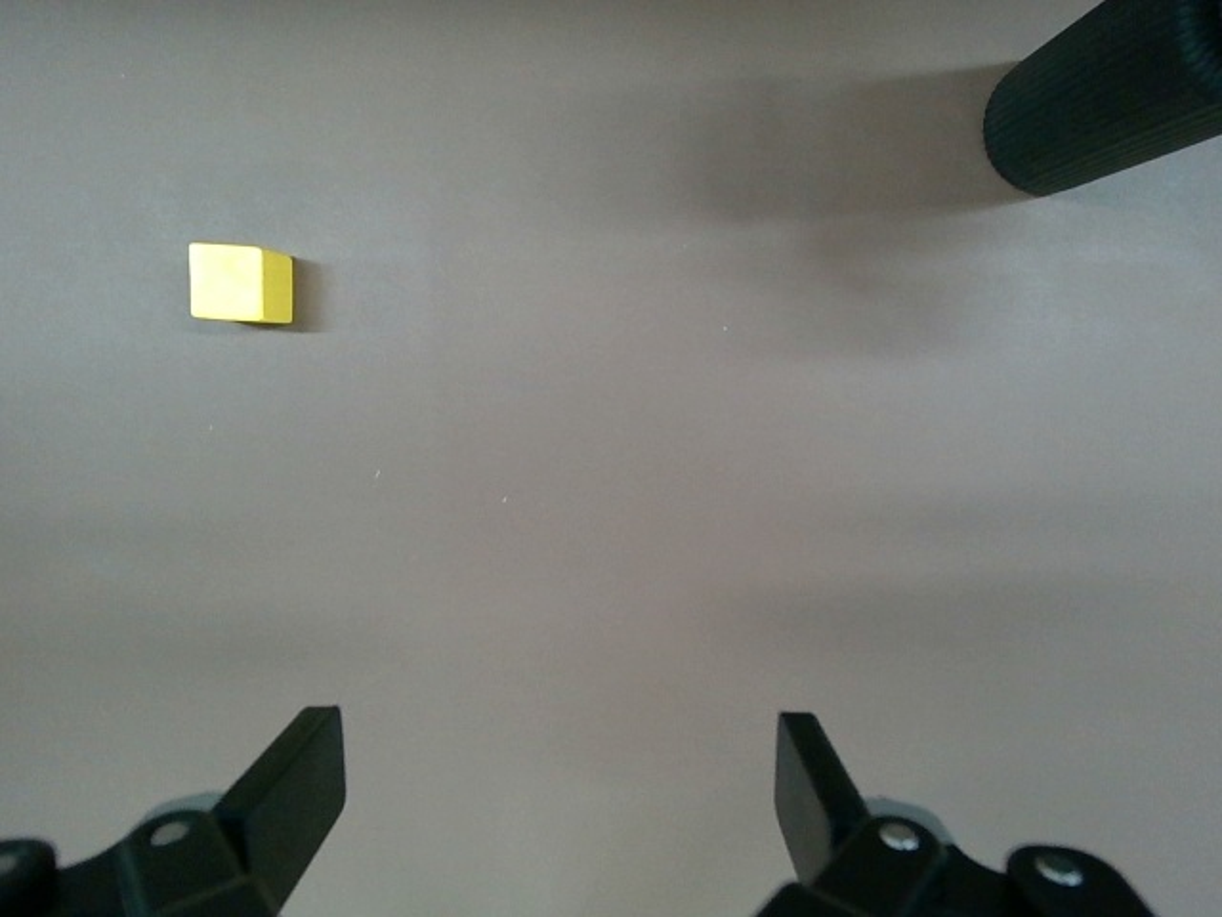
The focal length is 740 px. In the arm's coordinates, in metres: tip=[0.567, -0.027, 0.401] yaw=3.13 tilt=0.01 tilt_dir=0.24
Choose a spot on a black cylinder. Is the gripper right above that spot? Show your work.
Black cylinder: at (1121, 90)
Spot straight below the gripper: (600, 479)
Gap right in the picture ≈ 0.267 m
Gap up in the picture ≈ 0.217 m
Picture right, in the arm's axes = (cos(yaw), sin(yaw)) = (cos(3.13), sin(3.13)) = (-1.000, 0.012)
Picture up, in the arm's axes = (-sin(yaw), cos(yaw)) = (-0.012, -1.000)
Move = gap right · picture right + gap up · picture up = 0.267 · (-1.000, 0.012) + 0.217 · (-0.012, -1.000) = (-0.270, -0.214) m
New position = tip + move = (0.567, -0.027) + (-0.270, -0.214) = (0.297, -0.241) m
Length of the move = √((-0.270)² + (-0.214)²) = 0.345 m
Lined up (within 0.02 m)? 0.345 ≥ 0.02, so no
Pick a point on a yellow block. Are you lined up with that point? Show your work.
Yellow block: at (239, 281)
Spot straight below the gripper: (600, 479)
Gap right in the picture ≈ -0.238 m
Gap up in the picture ≈ 0.143 m
Picture right, in the arm's axes = (cos(yaw), sin(yaw)) = (cos(3.13), sin(3.13)) = (-1.000, 0.012)
Picture up, in the arm's axes = (-sin(yaw), cos(yaw)) = (-0.012, -1.000)
Move = gap right · picture right + gap up · picture up = -0.238 · (-1.000, 0.012) + 0.143 · (-0.012, -1.000) = (0.236, -0.146) m
New position = tip + move = (0.567, -0.027) + (0.236, -0.146) = (0.803, -0.173) m
Length of the move = √(0.236² + (-0.146)²) = 0.278 m
Lined up (within 0.02 m)? 0.278 ≥ 0.02, so no
